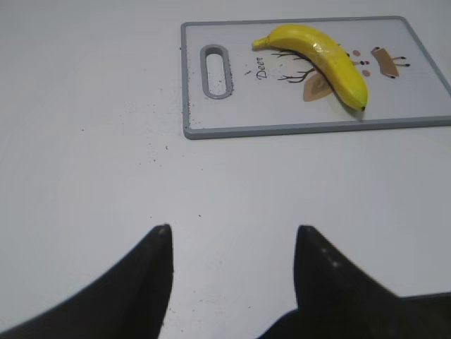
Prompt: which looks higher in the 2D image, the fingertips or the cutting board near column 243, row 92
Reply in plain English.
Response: In the 2D image, the cutting board near column 243, row 92 appears higher than the fingertips.

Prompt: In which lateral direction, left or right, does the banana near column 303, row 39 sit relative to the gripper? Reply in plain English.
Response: In the photo, the banana near column 303, row 39 is found to the right of the gripper.

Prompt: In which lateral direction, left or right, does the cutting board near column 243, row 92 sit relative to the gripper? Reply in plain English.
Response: To line up with the cutting board near column 243, row 92, the gripper must shift right.

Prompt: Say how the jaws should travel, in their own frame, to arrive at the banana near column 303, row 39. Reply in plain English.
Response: In the gripper frame, the offset from the fingertips to the banana near column 303, row 39 is 10.1 centimetres to the right, 6.0 centimetres up and 41.1 centimetres forward.

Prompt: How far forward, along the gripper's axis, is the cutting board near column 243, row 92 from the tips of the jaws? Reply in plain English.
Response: Along where the gripper points, the separation between its tips and the cutting board near column 243, row 92 is 36.4 centimetres.

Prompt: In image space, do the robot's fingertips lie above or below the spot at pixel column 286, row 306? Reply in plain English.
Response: In the photo, the robot's fingertips are above the spot at pixel column 286, row 306.

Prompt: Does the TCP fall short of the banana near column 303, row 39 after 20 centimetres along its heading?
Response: Yes

